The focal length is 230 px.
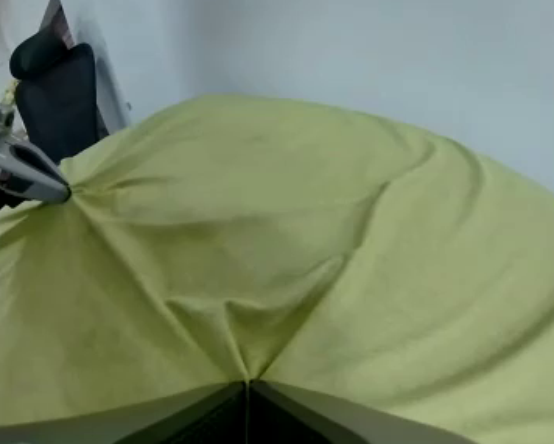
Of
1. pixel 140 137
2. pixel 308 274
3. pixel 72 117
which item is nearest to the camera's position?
pixel 308 274

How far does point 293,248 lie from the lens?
0.587 feet

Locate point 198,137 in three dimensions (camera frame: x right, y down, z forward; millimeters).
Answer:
(-116, -131, 344)

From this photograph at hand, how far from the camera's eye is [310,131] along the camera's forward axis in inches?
13.41

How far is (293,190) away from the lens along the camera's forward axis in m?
0.231

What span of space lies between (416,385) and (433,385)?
0.038 feet

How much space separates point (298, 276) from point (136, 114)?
881 millimetres

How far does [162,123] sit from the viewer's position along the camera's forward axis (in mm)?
418

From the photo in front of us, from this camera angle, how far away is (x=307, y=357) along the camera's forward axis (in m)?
0.117

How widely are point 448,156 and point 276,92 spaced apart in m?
0.424

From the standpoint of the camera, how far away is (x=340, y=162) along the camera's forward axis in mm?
271

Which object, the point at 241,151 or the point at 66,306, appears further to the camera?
the point at 241,151

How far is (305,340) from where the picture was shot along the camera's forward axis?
0.124 meters

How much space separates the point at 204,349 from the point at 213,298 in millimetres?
36

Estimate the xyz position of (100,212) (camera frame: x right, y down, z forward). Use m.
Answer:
(-0.197, -0.018, 0.225)

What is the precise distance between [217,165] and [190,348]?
209 mm

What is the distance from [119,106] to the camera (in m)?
0.712

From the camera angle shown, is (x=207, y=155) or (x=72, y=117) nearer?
(x=207, y=155)

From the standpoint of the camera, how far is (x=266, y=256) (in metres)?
0.175

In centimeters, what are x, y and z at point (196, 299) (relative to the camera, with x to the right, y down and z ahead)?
(-5.5, 5.2, 14.7)

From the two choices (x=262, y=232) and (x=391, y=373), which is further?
(x=262, y=232)

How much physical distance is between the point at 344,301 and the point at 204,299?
0.307ft

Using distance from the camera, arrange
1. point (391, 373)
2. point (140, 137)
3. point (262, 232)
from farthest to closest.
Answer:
point (140, 137) → point (262, 232) → point (391, 373)
